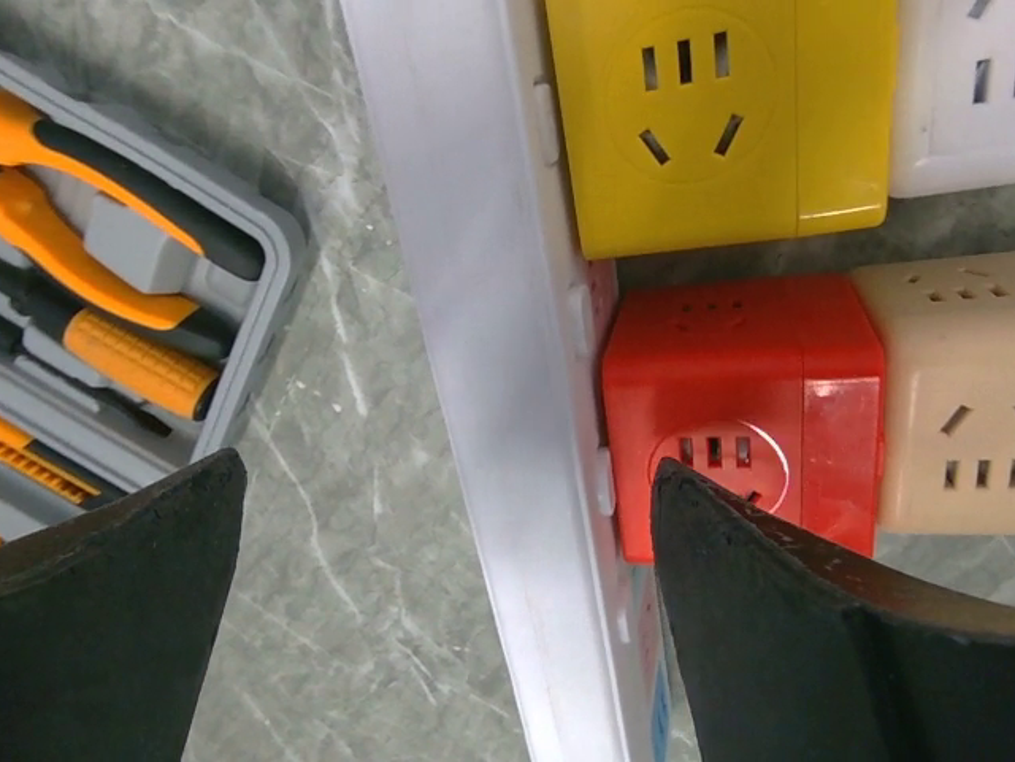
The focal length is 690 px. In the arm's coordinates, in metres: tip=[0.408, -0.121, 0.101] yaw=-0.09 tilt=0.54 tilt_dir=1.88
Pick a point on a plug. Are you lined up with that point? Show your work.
Plug: pixel (746, 357)
Going straight down, the gripper lands at: (454, 453)
Error right in the picture ≈ 0.061 m
Error up in the picture ≈ 0.022 m
Picture right, in the arm's axes = (cos(yaw), sin(yaw)) = (cos(-0.09), sin(-0.09)) = (0.996, -0.090)
Picture up, in the arm's axes = (-sin(yaw), cos(yaw)) = (0.090, 0.996)
Move = error right × picture right + error up × picture up = 0.061 × (0.996, -0.090) + 0.022 × (0.090, 0.996) = (0.063, 0.016) m
New position = tip + move = (0.408, -0.121) + (0.063, 0.016) = (0.471, -0.105) m
Length of the move = √(0.063² + 0.016²) = 0.065 m
Lined up (within 0.02 m)? 0.065 ≥ 0.02, so no
